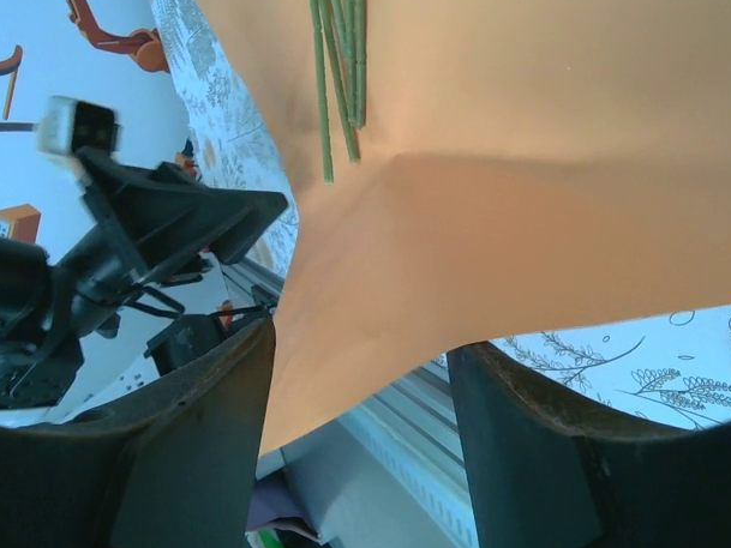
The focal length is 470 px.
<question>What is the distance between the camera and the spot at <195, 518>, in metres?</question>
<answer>The camera is 0.081 m from the spot at <195, 518>.</answer>
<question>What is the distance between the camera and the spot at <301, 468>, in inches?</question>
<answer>It's 30.8 in away.</answer>
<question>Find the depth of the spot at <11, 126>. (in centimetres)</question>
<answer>I'd say 66.0 cm.</answer>
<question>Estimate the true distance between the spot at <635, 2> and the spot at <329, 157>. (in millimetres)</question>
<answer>About 219 mm.</answer>
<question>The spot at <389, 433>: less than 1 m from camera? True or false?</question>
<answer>true</answer>
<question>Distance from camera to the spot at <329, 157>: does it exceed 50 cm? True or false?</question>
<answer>false</answer>
